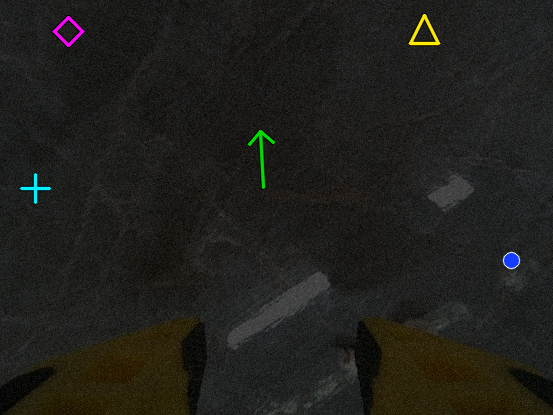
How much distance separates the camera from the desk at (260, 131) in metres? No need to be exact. ~0.08 m
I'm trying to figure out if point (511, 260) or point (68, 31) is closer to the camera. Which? point (68, 31)
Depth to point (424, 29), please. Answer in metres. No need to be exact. ~0.07 m
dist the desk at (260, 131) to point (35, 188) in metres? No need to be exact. ~0.06 m
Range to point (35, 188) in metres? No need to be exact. ~0.09 m
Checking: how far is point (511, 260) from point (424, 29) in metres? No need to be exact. ~0.07 m
